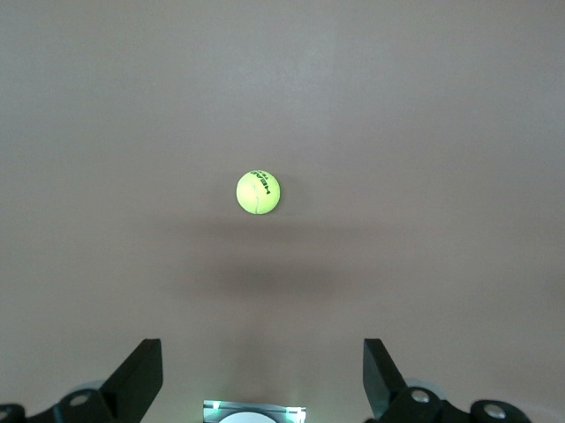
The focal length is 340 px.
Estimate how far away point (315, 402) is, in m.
0.642
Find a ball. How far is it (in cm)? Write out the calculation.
Position in the image: (259, 192)
Opposite edges: (236, 192), (280, 192)
Span in pixels = 280 - 236 = 44 px
Actual span ≈ 6.5 cm
Distance from the camera = focal length * actual span / span in pixels = 340 * 6.5 / 44 = 50.2 cm
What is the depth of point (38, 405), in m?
0.652
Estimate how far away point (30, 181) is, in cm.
55.1
